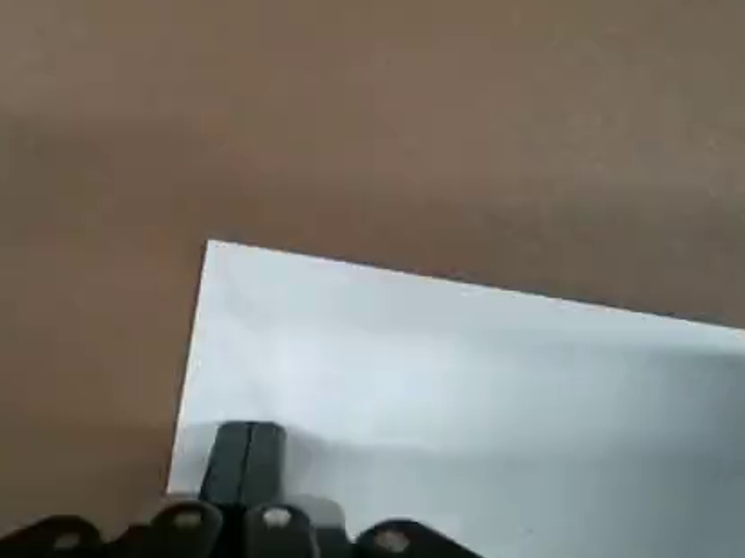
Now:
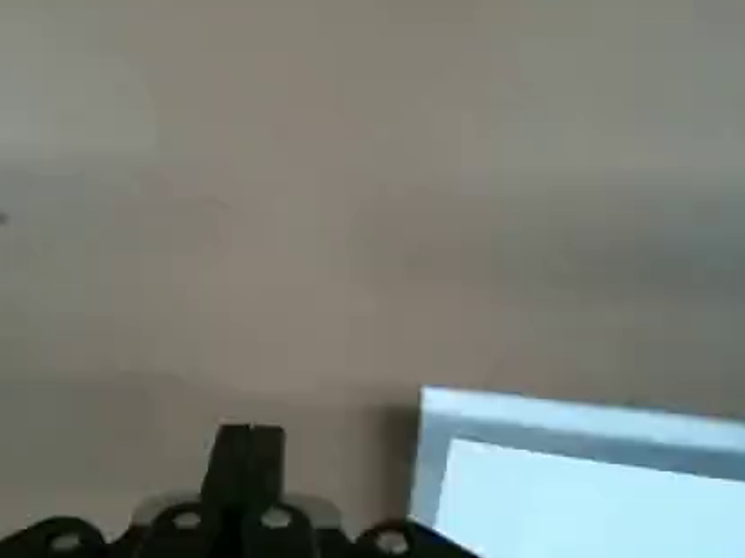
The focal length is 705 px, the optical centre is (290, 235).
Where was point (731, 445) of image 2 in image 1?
[601, 322]
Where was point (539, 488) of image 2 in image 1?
[350, 371]
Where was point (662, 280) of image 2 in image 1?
[528, 95]
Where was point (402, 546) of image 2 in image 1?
on the gripper
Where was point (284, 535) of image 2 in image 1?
on the gripper
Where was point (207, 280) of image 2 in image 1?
out of view
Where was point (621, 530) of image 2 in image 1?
[454, 430]
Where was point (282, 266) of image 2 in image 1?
[5, 34]
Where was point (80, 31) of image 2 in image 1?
out of view
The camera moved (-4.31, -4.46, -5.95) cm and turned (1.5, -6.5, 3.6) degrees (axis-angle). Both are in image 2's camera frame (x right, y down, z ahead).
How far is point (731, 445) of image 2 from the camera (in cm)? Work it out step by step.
In image 1: (601, 322)
Lens distortion: small
Corrected for the turn = (601, 322) rotated by (-1.5, 6.5, -3.6) degrees = (709, 323)
Shift in y = 323 − 445 = -122 px
Pixels from centre = 323 − 235 = 88 px
Depth = (focal length × move down − pixels from centre × move ahead) ÷ shift = (705 × (-4.46) − 88 × (-5.95)) ÷ (-122) = (-3144.3 − (-523.6)) ÷ (-122) = -2620.7 ÷ (-122) = 21.5 cm
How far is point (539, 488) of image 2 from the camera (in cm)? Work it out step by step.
In image 1: (350, 371)
Lens distortion: small
Corrected for the turn = (350, 371) rotated by (-1.5, 6.5, -3.6) degrees = (441, 386)
Shift in y = 386 − 488 = -102 px
Pixels from centre = 386 − 235 = 151 px
Depth = (focal length × move down − pixels from centre × move ahead) ÷ shift = (705 × (-4.46) − 151 × (-5.95)) ÷ (-102) = (-3144.3 − (-898.45)) ÷ (-102) = -2245.85 ÷ (-102) = 22.0 cm
